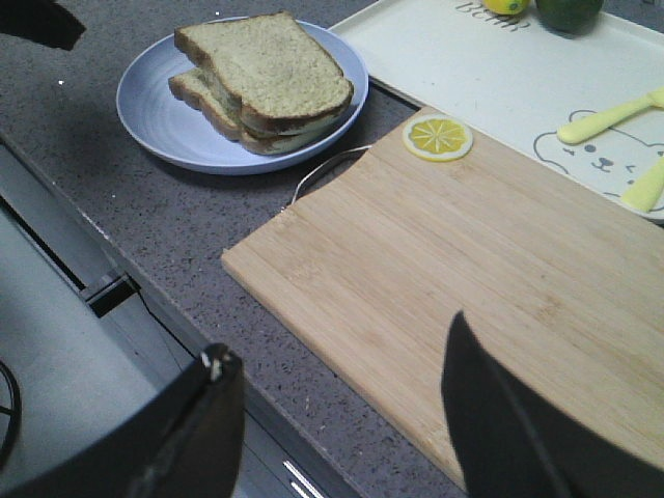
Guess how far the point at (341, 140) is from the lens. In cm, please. 45.8 centimetres
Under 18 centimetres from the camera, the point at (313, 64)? no
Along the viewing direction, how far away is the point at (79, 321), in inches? 53.5 inches
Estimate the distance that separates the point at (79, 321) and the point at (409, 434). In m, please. 1.287 metres
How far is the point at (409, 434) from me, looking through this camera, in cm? 28.6 centimetres
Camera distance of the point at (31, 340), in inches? 52.4 inches
